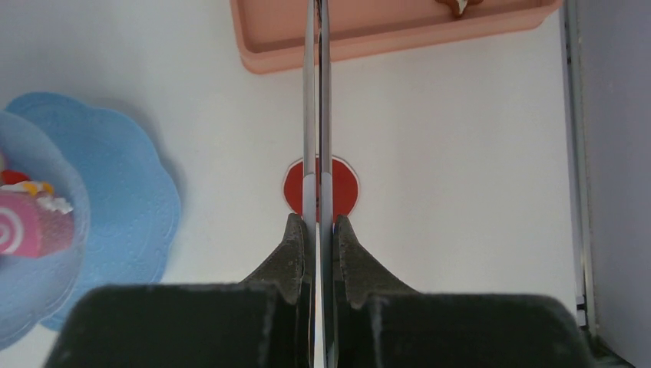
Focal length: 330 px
Seen from the camera, the spot at (133, 206) lies at a depth of 377 mm.
Of the spot at (308, 246) and the spot at (77, 254), the one with the larger depth is the spot at (77, 254).
The depth of the spot at (553, 272) is 402 mm.
The spot at (268, 264) is at a depth of 89 mm.
The segment joining the spot at (133, 206) and the spot at (77, 254) has a length of 114 mm.
From the viewpoint of this photo, the spot at (22, 349) is 388 mm away.
From where the picture was taken, the spot at (233, 302) is about 33 mm away.
